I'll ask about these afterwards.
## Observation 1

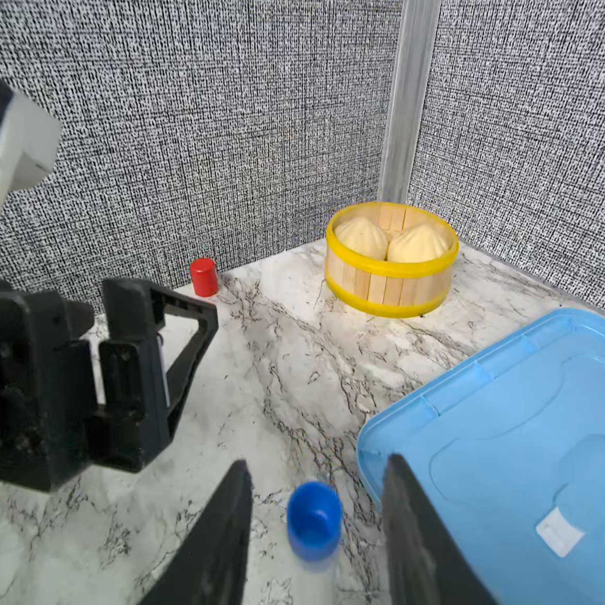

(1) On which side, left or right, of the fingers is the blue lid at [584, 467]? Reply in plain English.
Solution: Hmm, right.
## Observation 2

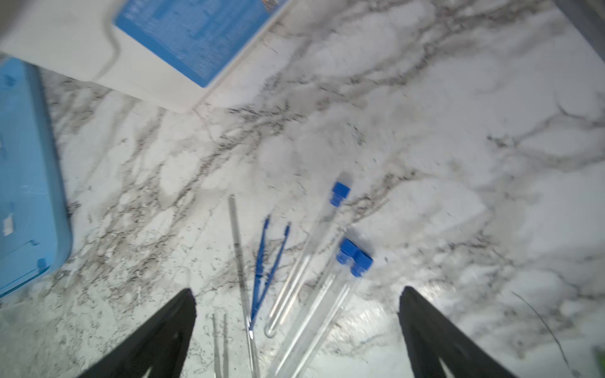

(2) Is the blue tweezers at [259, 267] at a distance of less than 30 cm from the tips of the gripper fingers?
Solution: yes
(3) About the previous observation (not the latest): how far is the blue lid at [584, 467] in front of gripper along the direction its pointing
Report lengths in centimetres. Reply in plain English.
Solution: It's 11.5 cm.
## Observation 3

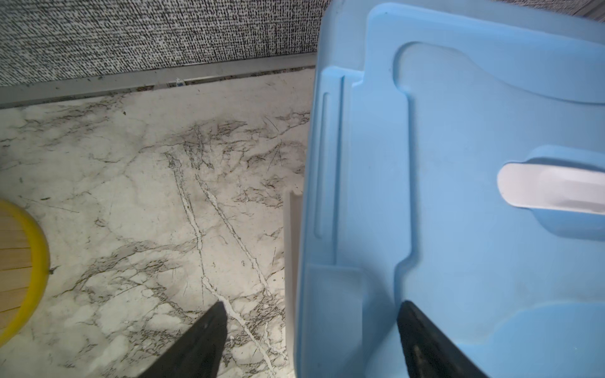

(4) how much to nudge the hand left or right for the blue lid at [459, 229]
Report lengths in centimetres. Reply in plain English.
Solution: Roughly 7.9 cm to the right.
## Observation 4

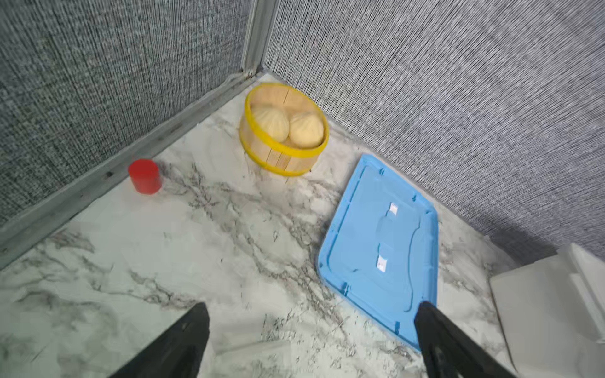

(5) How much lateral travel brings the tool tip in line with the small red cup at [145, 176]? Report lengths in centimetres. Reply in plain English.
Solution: That's 20.1 cm to the left.
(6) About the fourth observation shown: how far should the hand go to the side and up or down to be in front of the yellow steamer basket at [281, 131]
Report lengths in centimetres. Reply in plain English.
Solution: Move 4.8 cm to the left and 1.4 cm up.
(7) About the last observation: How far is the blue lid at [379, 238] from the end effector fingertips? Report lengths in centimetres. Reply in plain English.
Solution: About 35.7 cm from the blue lid at [379, 238].
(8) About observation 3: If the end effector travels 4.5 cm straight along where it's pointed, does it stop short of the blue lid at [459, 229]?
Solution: no
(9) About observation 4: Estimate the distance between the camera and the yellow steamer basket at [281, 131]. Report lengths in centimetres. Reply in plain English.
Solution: Maybe 36.6 cm.
